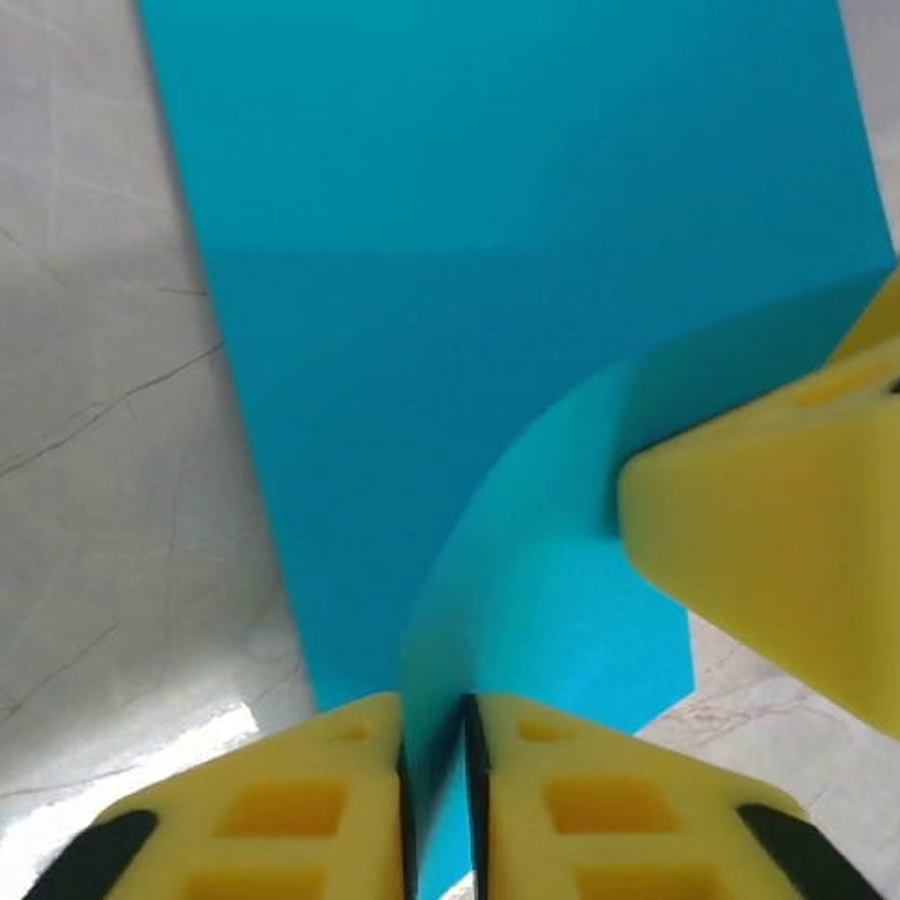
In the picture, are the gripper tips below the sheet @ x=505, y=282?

Yes.

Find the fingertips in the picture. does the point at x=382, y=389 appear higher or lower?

Higher.

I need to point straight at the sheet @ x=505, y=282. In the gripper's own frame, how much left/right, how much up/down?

Right by 1.2 centimetres, up by 4.1 centimetres.

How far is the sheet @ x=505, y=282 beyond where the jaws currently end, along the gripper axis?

6.8 centimetres.

